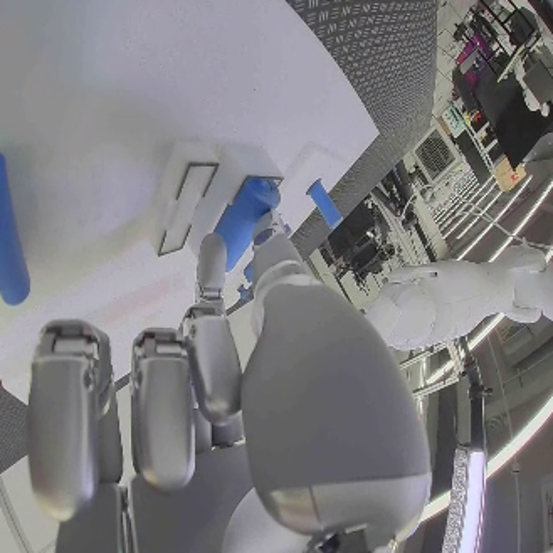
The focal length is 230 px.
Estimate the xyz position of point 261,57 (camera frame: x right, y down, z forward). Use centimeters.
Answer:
(-0.4, -8.6, 9.3)

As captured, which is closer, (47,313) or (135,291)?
(47,313)

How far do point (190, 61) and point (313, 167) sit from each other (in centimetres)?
16.5

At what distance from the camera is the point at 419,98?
275 mm

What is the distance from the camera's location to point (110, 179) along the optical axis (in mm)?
81

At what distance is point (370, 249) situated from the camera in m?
1.510

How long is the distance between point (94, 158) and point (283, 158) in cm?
13.5

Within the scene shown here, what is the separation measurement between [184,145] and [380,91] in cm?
20.2

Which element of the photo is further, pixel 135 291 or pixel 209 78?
pixel 135 291

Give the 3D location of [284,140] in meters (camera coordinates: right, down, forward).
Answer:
(0.008, -0.080, 0.158)

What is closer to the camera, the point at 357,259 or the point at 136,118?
the point at 136,118

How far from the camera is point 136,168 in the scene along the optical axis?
9.0 centimetres

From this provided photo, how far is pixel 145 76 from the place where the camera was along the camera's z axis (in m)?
0.064

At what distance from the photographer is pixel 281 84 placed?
0.116m

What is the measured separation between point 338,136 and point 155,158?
17.8cm

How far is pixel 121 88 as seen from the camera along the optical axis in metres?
0.060

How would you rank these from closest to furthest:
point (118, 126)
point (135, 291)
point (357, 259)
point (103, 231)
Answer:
point (118, 126), point (103, 231), point (135, 291), point (357, 259)

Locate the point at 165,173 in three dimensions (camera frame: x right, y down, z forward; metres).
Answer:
(-0.056, -0.044, 0.105)

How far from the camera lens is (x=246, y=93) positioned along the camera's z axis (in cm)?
10.4

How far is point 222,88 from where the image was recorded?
0.093m

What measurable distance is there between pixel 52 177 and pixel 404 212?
78.5cm

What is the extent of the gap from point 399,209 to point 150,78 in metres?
0.747

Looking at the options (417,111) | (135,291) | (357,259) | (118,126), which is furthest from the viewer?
(357,259)
